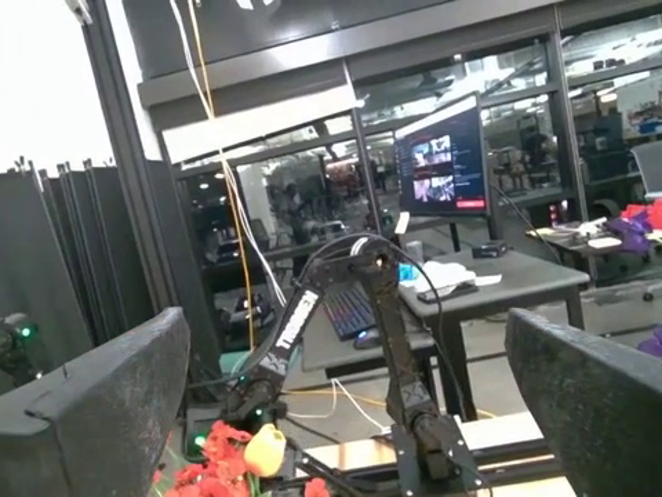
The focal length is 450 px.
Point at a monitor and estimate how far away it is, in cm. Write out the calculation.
Position in the image: (440, 158)
Opposite edges: (437, 111), (446, 214)
Size in the image = sqrt((446 - 437)**2 + (214 - 111)**2) = 103 px
True size ~ 30.2 cm
Distance from the camera = focal length * true size / size in the image = 450 * 30.2 / 103 = 131.9 cm
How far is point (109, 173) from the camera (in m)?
2.71
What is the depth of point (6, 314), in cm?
209.2
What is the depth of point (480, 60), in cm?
344.8
